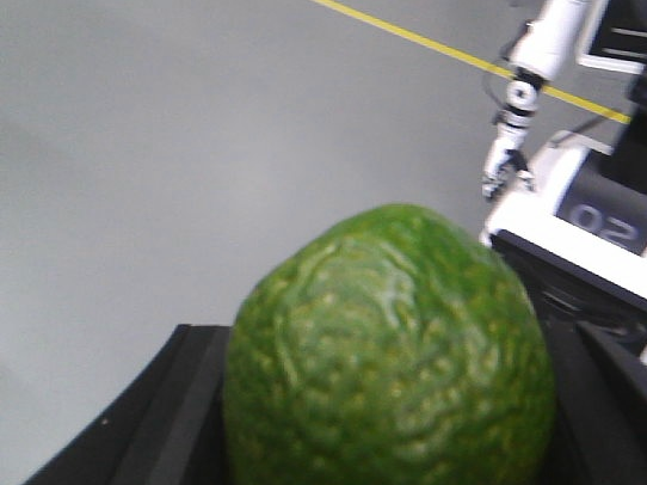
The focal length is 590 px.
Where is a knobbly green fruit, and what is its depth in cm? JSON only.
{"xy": [388, 388], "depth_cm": 8.3}
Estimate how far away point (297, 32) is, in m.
2.586
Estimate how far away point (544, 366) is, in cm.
9.6
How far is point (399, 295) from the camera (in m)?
0.090
